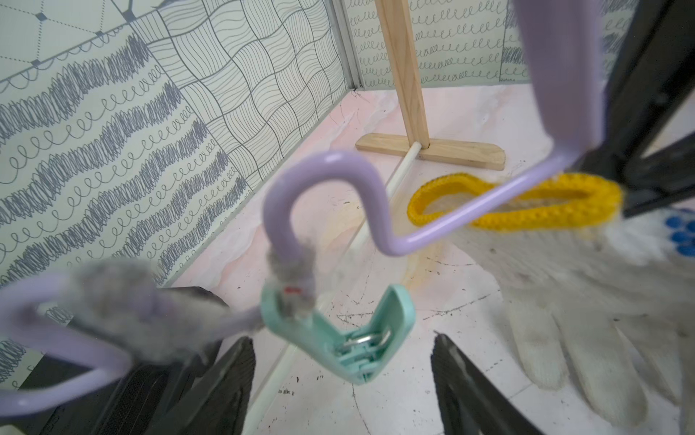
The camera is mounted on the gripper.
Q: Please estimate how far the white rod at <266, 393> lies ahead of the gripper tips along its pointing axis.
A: approx. 59 millimetres
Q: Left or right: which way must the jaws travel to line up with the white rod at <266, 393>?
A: left
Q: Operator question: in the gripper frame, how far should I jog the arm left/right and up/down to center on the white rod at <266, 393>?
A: left: 66 millimetres, down: 138 millimetres
